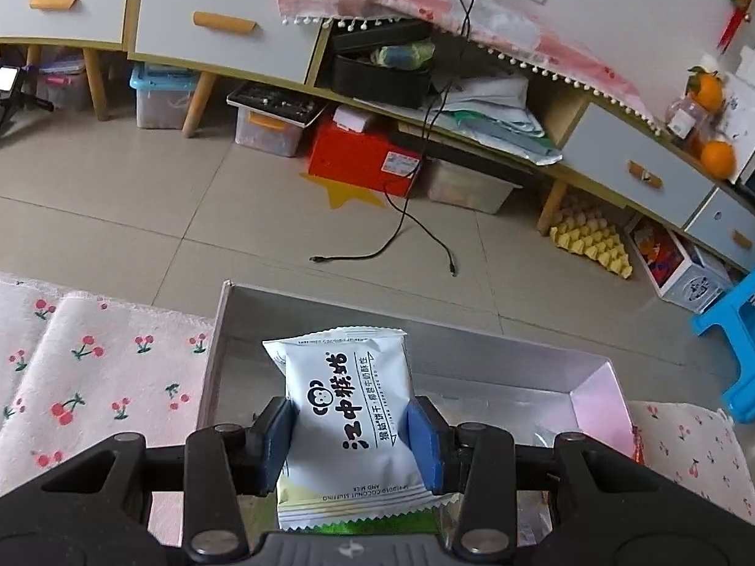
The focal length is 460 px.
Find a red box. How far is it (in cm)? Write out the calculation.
Position in the image: (364, 160)
Endpoints: (313, 143), (416, 169)
Apparent size = sqrt((416 - 313)^2 + (169 - 143)^2) = 106 px
Real size ≈ 22.5 cm
Depth = focal length * real size / apparent size = 460 * 22.5 / 106 = 97.6 cm
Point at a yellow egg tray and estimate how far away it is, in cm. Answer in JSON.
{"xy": [580, 228], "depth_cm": 111.6}
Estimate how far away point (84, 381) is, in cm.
20.2
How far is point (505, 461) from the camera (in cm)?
8.5
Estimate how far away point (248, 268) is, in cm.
74.3
